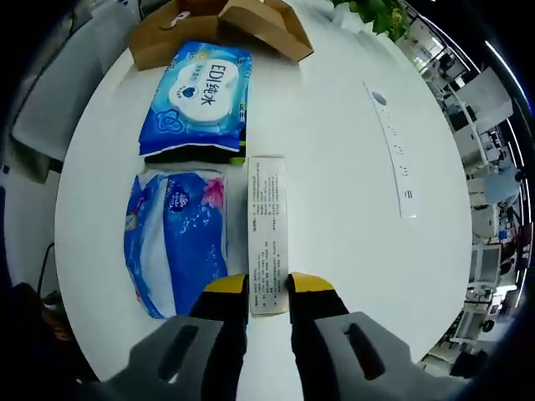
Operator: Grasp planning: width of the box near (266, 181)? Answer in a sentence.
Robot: The real width of the box near (266, 181) is roughly 2.6 centimeters.
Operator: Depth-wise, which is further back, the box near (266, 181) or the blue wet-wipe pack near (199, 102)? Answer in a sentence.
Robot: Of the box near (266, 181) and the blue wet-wipe pack near (199, 102), the camera is farther from the blue wet-wipe pack.
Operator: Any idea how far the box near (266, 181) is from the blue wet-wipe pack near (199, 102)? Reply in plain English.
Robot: Straight-line distance, the box near (266, 181) to the blue wet-wipe pack near (199, 102): 11.3 centimeters.
